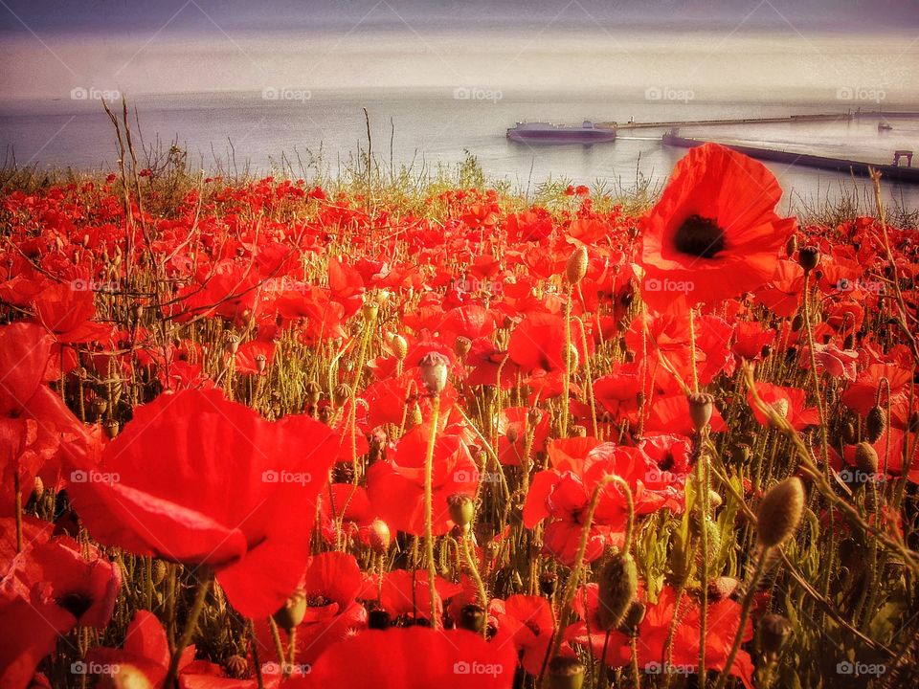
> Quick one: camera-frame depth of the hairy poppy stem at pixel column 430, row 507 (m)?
0.266
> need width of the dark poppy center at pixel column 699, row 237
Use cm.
1.7
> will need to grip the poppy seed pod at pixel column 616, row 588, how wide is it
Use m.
0.011
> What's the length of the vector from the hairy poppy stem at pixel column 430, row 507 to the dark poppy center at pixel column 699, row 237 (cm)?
16.5
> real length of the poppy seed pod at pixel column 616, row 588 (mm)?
23
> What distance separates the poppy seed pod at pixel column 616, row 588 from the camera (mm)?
235
